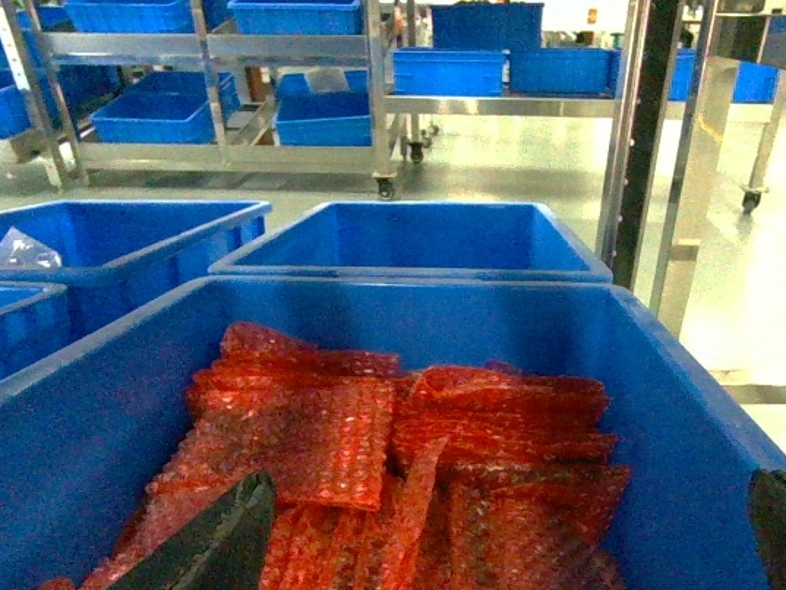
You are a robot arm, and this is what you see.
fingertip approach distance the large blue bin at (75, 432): 0.17 m
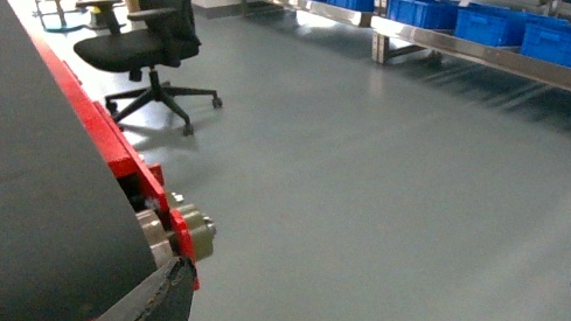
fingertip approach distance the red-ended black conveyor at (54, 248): 0.27 m
